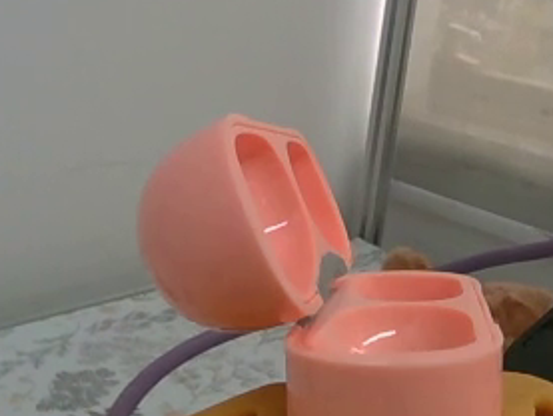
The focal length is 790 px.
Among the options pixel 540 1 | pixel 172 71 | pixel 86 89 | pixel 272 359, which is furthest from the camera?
pixel 540 1

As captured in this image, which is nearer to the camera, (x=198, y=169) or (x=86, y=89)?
(x=198, y=169)

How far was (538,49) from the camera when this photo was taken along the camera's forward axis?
0.951m

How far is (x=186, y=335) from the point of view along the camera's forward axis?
78.0cm

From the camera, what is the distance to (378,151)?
1087mm

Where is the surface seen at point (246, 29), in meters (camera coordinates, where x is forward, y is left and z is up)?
(0.917, 0.034, 0.209)

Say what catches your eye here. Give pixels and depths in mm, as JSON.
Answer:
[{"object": "salmon-pink rounded charging case", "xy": [392, 391], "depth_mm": 68}]

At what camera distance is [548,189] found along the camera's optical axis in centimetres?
97.8

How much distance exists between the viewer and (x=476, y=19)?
100.6 cm

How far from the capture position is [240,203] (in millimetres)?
71

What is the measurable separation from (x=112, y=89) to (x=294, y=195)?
765 millimetres

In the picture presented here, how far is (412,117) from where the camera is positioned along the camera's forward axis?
1.111 meters

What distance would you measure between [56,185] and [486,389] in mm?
789

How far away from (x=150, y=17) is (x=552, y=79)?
0.491m

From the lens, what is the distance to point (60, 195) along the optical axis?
0.829m

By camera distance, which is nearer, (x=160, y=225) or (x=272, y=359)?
(x=160, y=225)

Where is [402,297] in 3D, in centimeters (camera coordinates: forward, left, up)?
(9.3, -1.5, -1.0)

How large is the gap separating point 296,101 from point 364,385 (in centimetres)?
95.0
